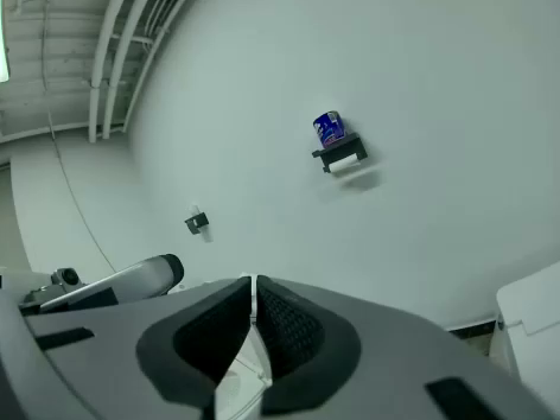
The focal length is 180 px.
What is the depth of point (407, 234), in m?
0.557
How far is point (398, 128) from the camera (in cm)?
51.3
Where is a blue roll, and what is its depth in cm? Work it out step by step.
Pixel: (328, 129)
Edges: (316, 134), (342, 121)
Apparent span = sqrt((342 - 316)^2 + (134 - 121)^2) = 29 px
Actual span ≈ 10.0 cm
Depth = focal length * actual span / apparent span = 180 * 10.0 / 29 = 62.1 cm
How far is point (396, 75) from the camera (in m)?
0.465
